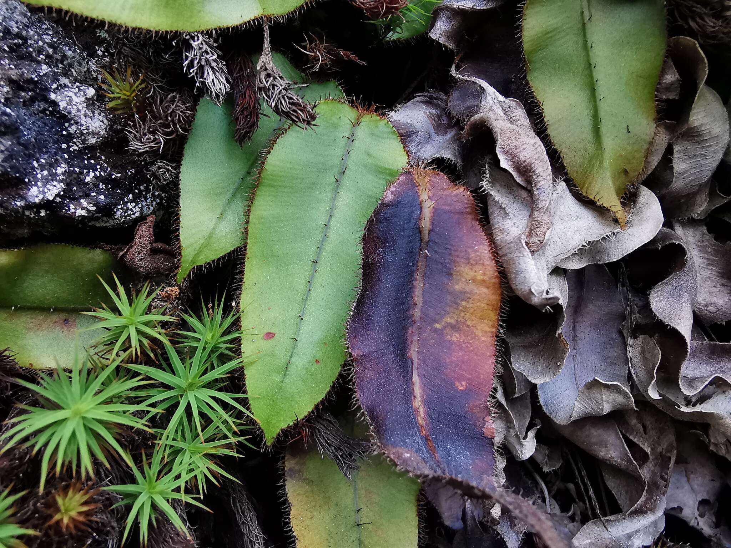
Please work out how wide the purple-brown leaf at pixel (429, 331) is. Answer: ~2.2 cm
How far from the camera would you say the purple-brown leaf at pixel (429, 331) is? Answer: ~8.3 cm
What would a ruler say the purple-brown leaf at pixel (429, 331) is, lengthwise? Answer: ~4.5 cm
